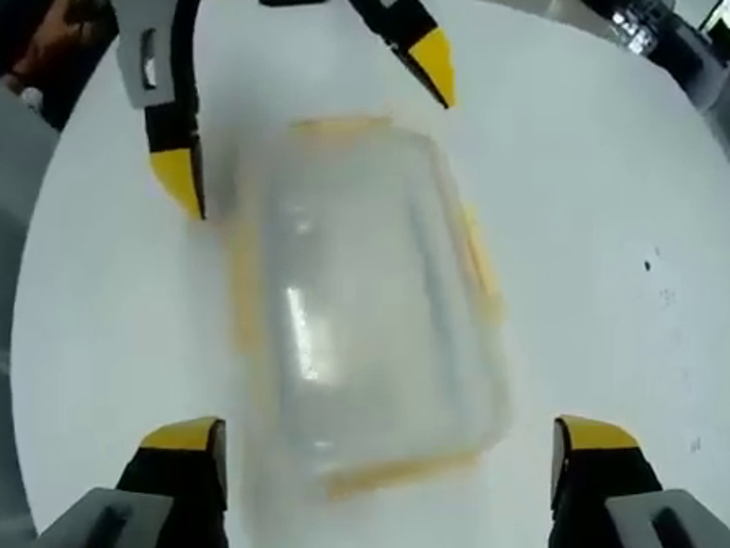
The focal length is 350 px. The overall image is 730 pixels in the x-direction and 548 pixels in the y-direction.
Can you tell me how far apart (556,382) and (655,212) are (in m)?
0.27

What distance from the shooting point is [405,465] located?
0.610 ft

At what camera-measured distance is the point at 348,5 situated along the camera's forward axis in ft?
1.18

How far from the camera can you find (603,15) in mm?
2448

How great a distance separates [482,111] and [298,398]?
0.30 m

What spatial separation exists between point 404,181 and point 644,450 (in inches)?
12.43

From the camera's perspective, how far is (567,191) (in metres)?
0.28

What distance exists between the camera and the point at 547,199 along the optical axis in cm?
27.2

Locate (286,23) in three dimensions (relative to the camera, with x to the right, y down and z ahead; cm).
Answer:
(-10.0, -29.8, 32.8)

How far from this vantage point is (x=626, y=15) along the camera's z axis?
7.280ft

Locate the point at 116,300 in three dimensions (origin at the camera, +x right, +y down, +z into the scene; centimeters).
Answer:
(-17.5, 2.1, 19.7)

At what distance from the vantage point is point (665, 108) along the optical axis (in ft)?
1.40

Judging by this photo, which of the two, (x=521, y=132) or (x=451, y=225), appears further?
(x=521, y=132)

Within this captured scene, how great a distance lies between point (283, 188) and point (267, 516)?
8.75 inches

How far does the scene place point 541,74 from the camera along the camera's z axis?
0.36 metres

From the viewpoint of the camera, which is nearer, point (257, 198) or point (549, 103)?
point (257, 198)

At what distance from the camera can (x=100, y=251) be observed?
207 millimetres

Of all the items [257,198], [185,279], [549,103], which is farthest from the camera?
[549,103]

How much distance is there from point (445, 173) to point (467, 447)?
0.675 ft

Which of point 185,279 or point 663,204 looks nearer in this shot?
point 185,279

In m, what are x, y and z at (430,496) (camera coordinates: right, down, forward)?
(0.038, 0.139, 0.179)

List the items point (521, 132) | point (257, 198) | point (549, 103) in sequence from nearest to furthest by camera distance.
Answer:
1. point (257, 198)
2. point (521, 132)
3. point (549, 103)
